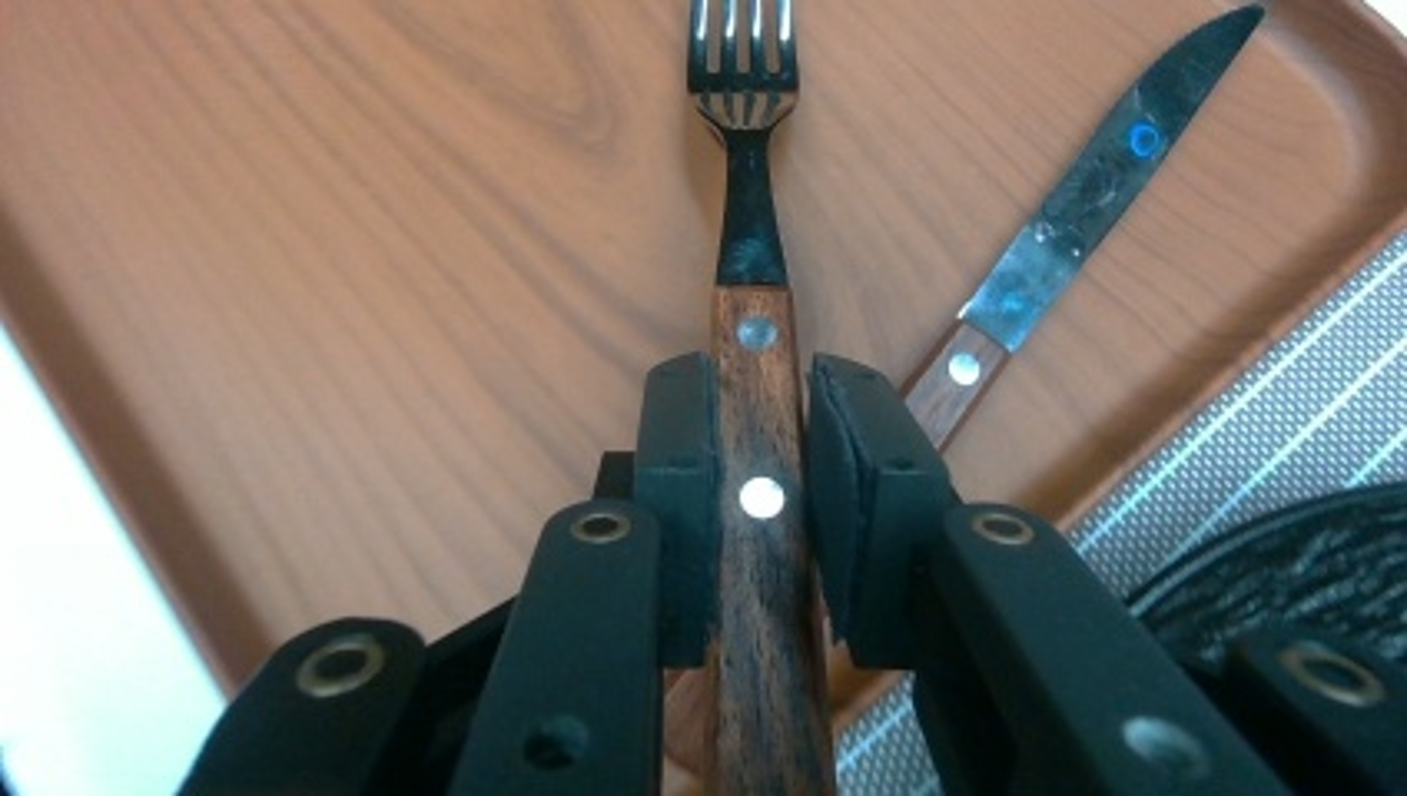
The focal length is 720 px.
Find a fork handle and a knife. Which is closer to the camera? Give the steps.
Fork handle: at (764, 655), depth ~ 8.2 cm
Knife: at (1119, 157), depth ~ 15.5 cm
Depths: 8.2 < 15.5
Closer to the camera: fork handle
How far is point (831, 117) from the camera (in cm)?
16.2
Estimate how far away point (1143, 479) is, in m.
0.14
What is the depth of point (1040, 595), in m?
0.06
